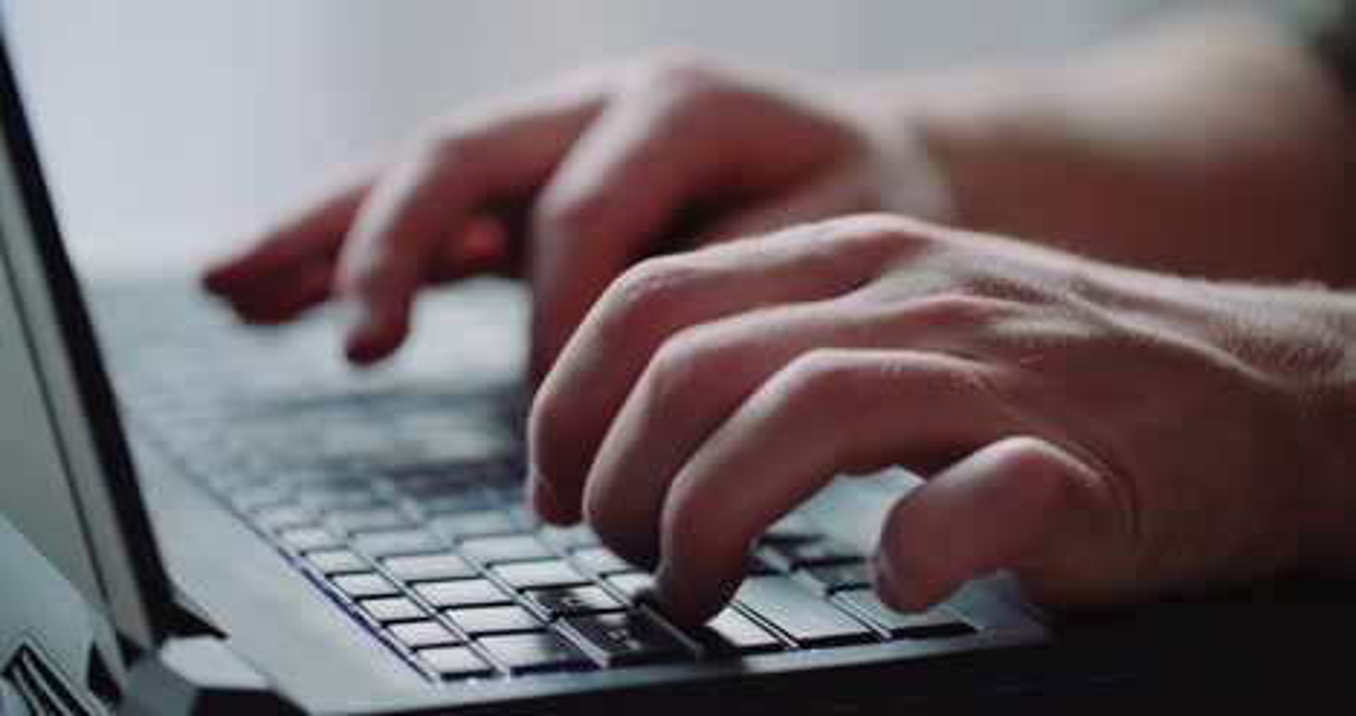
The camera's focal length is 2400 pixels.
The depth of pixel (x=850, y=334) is 47 cm.
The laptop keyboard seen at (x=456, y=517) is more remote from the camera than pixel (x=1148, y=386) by 7 cm.
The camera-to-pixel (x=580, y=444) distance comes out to 48 cm.
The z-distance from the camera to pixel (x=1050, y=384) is 47 cm.
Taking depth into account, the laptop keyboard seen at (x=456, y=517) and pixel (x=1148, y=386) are 16 cm apart.
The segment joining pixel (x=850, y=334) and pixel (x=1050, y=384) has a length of 4 cm.
